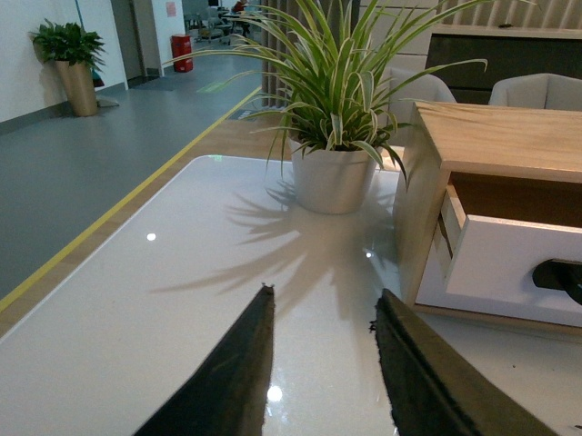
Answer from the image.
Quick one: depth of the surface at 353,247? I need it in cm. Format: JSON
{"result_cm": 60.0}

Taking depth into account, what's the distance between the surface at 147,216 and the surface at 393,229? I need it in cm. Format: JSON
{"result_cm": 44.8}

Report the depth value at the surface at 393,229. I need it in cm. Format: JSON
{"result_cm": 65.1}

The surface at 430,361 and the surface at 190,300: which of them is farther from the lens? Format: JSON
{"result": "surface at 190,300"}

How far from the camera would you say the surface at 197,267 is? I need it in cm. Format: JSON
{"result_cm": 54.6}

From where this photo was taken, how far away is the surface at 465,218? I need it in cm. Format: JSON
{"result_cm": 29.4}

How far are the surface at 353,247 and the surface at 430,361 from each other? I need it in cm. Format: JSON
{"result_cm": 53.5}

